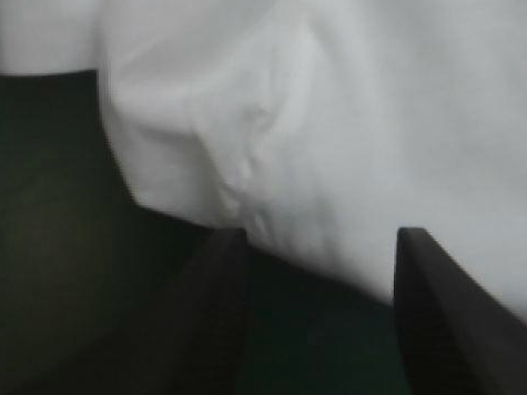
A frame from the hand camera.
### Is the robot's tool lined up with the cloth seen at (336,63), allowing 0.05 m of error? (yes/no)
Yes.

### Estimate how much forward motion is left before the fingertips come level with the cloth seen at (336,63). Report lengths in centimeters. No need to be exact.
5

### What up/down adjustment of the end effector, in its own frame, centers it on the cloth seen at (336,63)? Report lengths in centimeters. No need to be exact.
3 up

